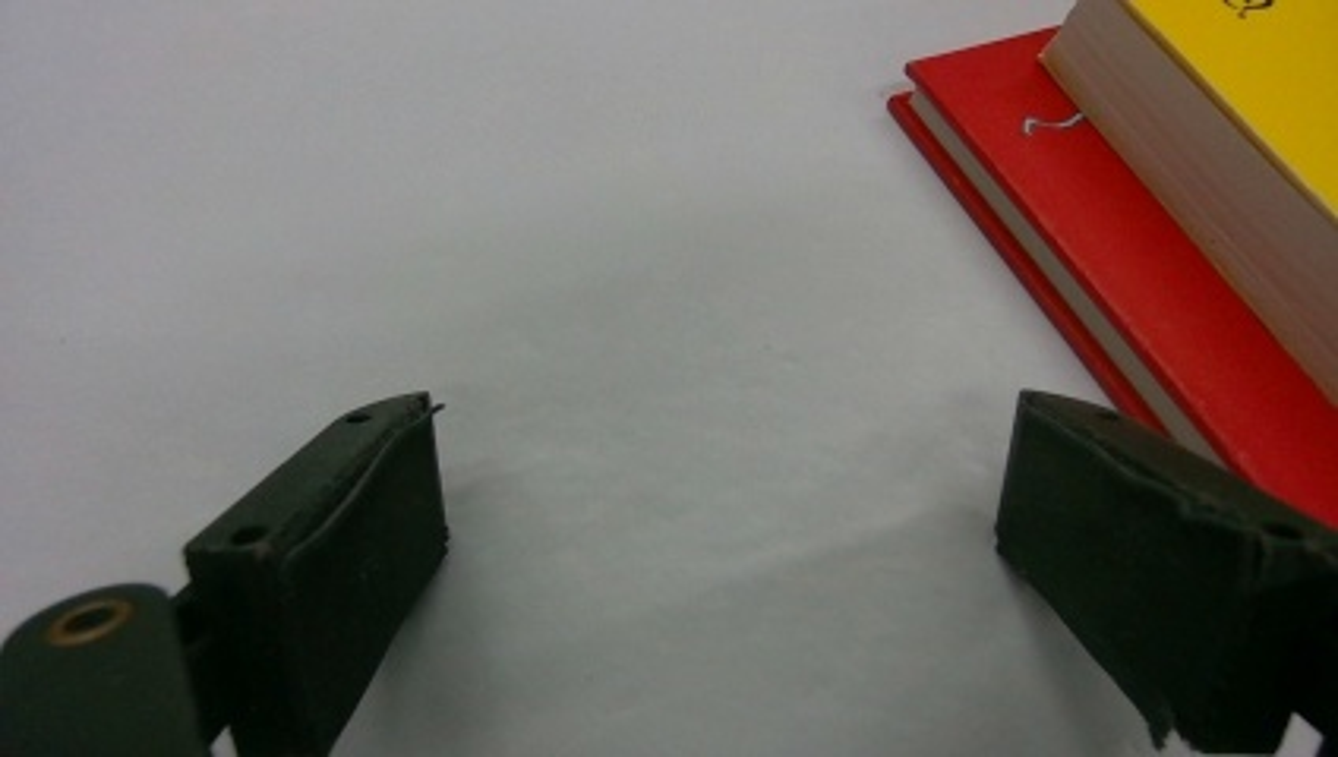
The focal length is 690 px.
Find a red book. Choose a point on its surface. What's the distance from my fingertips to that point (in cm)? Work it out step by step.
Where the fingertips would meet: pixel (731, 418), depth ≈ 11.2 cm
Red book: pixel (1172, 266), depth ≈ 10.9 cm
Ahead = object depth - fingertip depth = 10.9 - 11.2 = -0.3 cm
Right of the fingertips ≈ 7.1 cm
Down from the fingertips ≈ -2.5 cm
Straight-line distance = √(ahead² + right² + down²) = √((-0.3)² + 7.1² + (-2.5)²) = 7.5 cm
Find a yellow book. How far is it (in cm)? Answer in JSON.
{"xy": [1248, 108], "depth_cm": 10.1}
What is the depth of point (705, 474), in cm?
10.4
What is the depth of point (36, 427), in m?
0.11
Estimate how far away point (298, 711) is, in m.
0.06
